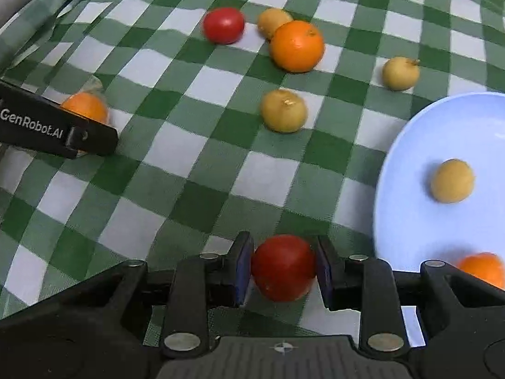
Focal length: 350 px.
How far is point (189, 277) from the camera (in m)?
0.083
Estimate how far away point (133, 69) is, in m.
0.249
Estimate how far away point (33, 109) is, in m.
0.105
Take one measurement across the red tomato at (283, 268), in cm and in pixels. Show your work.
Real size ≈ 2.8 cm
Opposite edges: (283, 234), (283, 302)
Apparent size = 302 - 234 = 68 px
